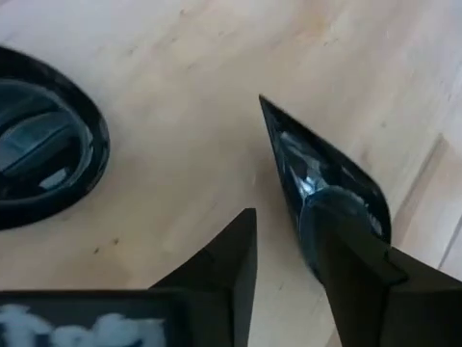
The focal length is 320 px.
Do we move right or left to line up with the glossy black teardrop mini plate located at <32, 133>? left
